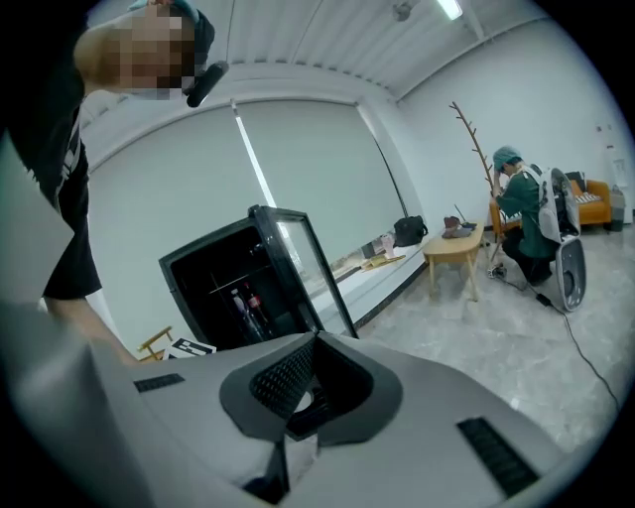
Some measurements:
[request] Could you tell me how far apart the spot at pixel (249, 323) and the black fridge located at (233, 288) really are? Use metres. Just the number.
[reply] 0.199
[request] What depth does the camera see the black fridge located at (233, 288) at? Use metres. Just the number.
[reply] 0.703
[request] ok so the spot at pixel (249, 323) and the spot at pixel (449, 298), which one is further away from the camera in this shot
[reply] spot at pixel (449, 298)
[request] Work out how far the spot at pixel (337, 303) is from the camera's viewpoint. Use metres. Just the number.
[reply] 0.815
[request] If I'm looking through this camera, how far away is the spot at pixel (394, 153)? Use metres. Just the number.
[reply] 1.687
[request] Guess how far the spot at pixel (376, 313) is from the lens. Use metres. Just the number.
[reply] 1.339
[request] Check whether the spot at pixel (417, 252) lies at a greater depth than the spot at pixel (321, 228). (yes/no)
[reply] Yes
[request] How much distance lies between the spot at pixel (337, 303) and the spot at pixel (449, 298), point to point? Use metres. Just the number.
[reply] 1.072
